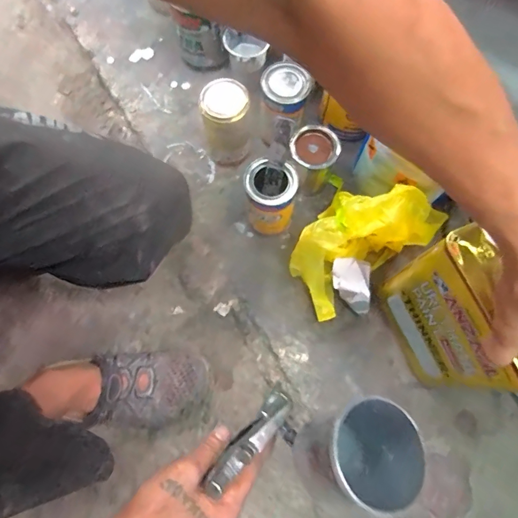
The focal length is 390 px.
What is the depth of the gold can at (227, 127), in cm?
62.6
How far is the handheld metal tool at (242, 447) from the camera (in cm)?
34.6
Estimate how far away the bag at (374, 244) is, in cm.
58.1
